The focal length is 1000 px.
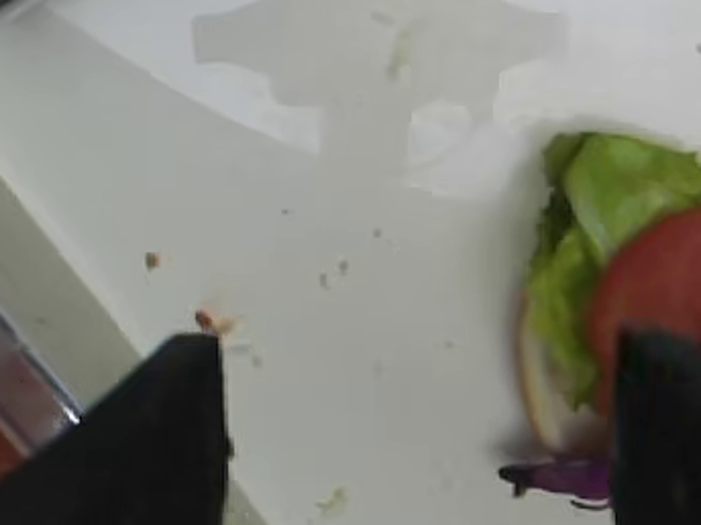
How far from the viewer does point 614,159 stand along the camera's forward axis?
0.728 ft

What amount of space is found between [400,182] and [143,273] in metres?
0.067

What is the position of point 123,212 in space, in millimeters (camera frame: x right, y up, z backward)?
(-54, 12, -244)

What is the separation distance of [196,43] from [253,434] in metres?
0.102

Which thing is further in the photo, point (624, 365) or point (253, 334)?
point (253, 334)

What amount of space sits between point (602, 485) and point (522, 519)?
35 millimetres

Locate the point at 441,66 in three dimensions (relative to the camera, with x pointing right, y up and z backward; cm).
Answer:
(2.1, 4.6, -22.9)

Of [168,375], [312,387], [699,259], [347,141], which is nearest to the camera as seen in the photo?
[168,375]

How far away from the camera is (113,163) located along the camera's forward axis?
0.240m

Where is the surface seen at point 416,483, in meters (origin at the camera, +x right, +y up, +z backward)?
(0.018, -0.058, -0.271)

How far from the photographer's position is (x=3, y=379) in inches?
9.12

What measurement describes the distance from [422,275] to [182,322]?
6.1cm

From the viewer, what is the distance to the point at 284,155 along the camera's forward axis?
238mm

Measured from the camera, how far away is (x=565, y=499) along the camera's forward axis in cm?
27.2

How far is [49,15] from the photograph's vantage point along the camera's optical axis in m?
0.227

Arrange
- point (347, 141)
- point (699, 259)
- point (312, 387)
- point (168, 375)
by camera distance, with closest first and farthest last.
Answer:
point (168, 375), point (699, 259), point (347, 141), point (312, 387)

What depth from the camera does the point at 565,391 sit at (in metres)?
0.228

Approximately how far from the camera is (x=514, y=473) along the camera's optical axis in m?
0.257

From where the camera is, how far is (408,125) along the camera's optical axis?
0.235 m

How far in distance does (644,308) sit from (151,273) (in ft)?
0.387

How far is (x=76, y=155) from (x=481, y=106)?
0.316ft

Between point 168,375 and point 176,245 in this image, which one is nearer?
point 168,375
